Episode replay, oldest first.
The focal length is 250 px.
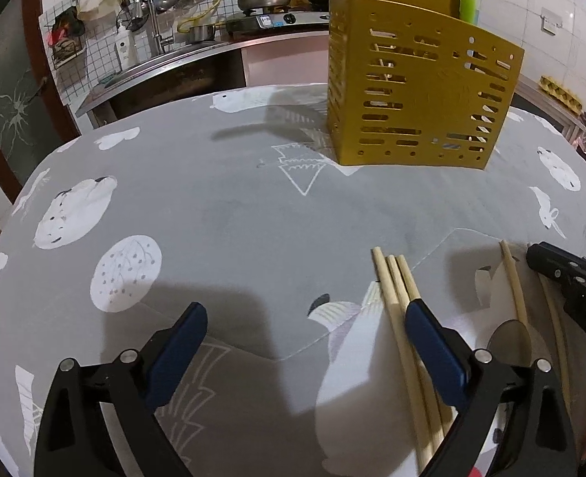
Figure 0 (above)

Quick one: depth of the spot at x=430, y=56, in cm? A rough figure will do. 12 cm.
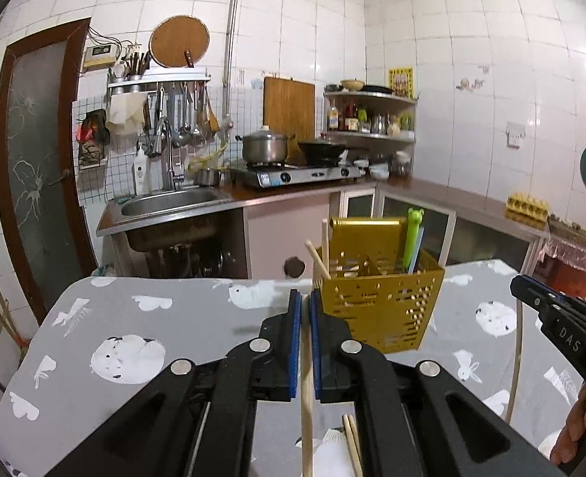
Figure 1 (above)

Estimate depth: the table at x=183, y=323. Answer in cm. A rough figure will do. 35 cm.
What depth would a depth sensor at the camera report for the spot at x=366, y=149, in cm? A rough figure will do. 203 cm.
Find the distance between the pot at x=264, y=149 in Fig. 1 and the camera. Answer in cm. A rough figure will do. 123 cm.
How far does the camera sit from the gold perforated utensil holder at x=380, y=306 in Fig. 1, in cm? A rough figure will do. 27 cm.
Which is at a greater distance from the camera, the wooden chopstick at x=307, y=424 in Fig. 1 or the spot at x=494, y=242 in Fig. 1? The spot at x=494, y=242 in Fig. 1.
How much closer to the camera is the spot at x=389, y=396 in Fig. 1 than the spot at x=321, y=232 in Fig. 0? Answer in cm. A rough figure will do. 10 cm.
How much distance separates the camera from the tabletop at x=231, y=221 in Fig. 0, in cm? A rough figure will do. 16 cm.
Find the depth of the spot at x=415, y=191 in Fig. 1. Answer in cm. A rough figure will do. 135 cm.
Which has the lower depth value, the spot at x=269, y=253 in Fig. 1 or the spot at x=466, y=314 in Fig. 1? The spot at x=466, y=314 in Fig. 1.
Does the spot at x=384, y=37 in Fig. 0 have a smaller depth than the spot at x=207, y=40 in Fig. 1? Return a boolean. True
